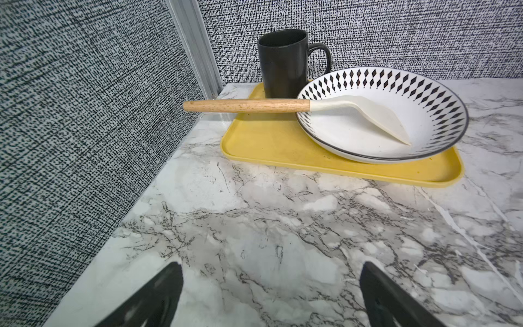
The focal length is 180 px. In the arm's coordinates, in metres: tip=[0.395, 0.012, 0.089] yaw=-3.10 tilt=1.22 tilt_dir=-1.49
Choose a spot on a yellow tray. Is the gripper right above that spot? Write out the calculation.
Yellow tray: at (267, 139)
Where the gripper would land: (278, 299)
Offset right in the picture ≈ -0.007 m
Offset up in the picture ≈ 0.188 m
Picture right, in the arm's axes = (cos(yaw), sin(yaw)) = (cos(-3.10), sin(-3.10)) = (-0.999, -0.042)
Picture up, in the arm's axes = (-sin(yaw), cos(yaw)) = (0.042, -0.999)
Move = offset right × picture right + offset up × picture up = -0.007 × (-0.999, -0.042) + 0.188 × (0.042, -0.999) = (0.015, -0.188) m
New position = tip + move = (0.395, 0.012) + (0.015, -0.188) = (0.410, -0.176) m
Length of the move = √(0.015² + (-0.188)²) = 0.189 m
Lined up (within 0.02 m)? 0.189 ≥ 0.02, so no
